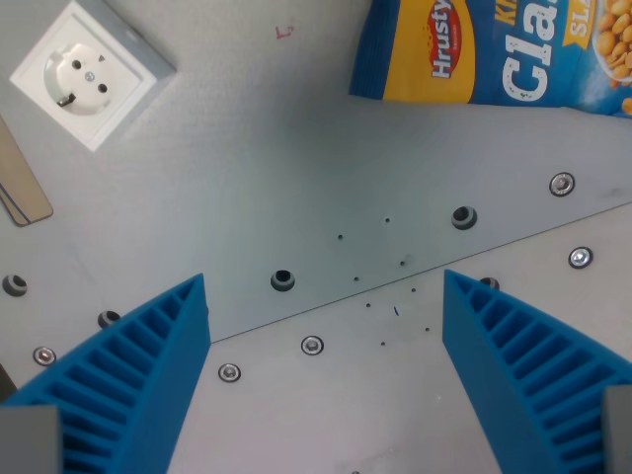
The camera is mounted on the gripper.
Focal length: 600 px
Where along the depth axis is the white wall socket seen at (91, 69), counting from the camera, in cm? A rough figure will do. 36 centimetres
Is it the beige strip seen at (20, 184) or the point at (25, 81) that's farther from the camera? The beige strip seen at (20, 184)
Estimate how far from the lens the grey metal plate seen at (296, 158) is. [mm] 419 millimetres
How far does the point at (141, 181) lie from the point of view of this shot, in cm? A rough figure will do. 42 centimetres
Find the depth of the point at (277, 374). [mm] 496 millimetres
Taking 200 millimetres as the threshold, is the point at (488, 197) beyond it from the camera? Yes
